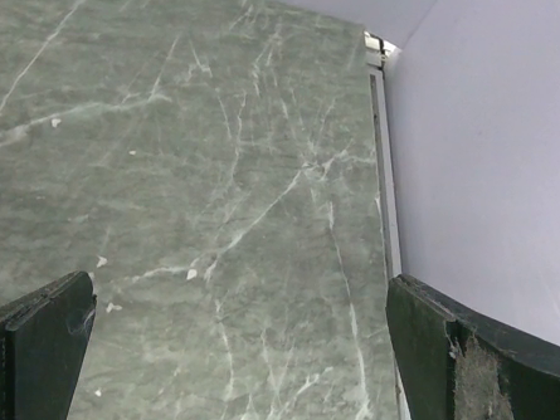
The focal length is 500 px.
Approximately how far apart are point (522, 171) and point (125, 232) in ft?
1.142

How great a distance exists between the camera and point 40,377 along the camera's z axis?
0.107 m

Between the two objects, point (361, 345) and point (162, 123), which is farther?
point (162, 123)

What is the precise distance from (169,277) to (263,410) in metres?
0.137

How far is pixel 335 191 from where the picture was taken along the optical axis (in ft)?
1.742

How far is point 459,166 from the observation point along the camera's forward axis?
0.515 metres

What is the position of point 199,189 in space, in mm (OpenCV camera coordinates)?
(-78, -20, 477)

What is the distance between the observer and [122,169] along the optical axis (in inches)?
18.11

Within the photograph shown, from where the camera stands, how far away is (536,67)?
43.7 cm

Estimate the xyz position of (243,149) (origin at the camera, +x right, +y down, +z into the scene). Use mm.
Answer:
(-38, -63, 516)

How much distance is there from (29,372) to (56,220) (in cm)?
34.6

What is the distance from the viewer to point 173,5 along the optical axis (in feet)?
1.891

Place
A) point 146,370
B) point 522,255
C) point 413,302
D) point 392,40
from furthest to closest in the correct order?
point 392,40 > point 522,255 > point 146,370 > point 413,302

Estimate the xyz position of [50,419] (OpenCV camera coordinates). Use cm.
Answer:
(-5.4, 5.0, 11.3)

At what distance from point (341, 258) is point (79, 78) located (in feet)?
1.043

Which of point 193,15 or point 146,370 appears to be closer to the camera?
point 146,370

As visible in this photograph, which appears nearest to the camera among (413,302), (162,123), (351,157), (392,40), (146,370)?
(413,302)

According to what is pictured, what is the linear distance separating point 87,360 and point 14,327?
1.020 feet

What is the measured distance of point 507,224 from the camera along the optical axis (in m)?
0.435

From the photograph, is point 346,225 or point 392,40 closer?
point 346,225

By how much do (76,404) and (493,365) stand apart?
0.351 meters

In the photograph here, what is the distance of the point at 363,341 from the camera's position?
0.462 meters

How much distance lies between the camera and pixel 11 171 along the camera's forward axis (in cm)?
42.3
